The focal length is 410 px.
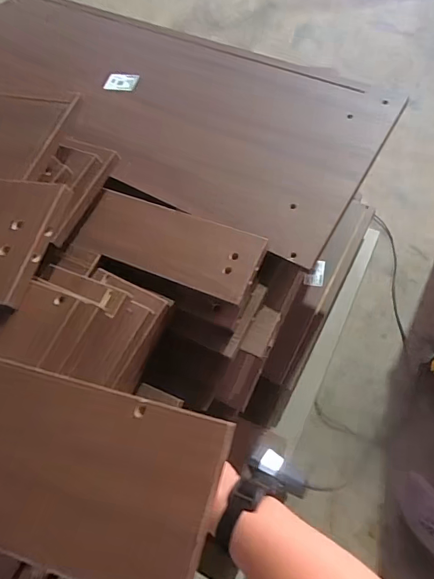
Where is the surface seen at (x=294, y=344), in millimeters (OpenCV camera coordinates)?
(162, 105, 832)

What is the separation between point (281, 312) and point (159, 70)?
0.537 m

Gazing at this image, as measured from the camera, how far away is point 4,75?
2.764 ft

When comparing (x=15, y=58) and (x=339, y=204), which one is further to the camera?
(x=15, y=58)

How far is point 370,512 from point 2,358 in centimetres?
103.9

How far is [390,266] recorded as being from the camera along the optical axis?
51.68 inches

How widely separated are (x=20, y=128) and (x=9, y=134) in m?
0.016

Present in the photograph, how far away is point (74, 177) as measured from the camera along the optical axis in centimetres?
59.4

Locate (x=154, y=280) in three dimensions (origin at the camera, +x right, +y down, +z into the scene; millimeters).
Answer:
(-81, -17, 587)

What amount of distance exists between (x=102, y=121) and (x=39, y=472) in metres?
0.571

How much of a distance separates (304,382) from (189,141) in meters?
0.798

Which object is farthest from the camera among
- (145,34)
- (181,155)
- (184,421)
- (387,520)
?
(387,520)

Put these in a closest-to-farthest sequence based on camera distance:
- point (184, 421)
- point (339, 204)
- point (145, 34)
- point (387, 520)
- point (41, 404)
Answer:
point (184, 421) < point (41, 404) < point (339, 204) < point (145, 34) < point (387, 520)

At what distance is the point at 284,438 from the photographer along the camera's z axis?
1.180m

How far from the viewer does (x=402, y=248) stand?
1.344m

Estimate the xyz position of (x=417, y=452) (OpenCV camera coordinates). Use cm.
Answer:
(55.2, 43.7, 110.6)

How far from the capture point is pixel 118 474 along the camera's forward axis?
1.187 feet

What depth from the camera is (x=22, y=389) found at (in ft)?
1.370

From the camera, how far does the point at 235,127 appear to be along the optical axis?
2.208ft

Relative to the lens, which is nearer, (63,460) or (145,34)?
(63,460)

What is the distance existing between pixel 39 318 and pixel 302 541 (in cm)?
33.4

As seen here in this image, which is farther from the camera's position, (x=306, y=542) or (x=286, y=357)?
(x=286, y=357)

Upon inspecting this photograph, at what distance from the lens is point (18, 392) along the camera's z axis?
0.418m
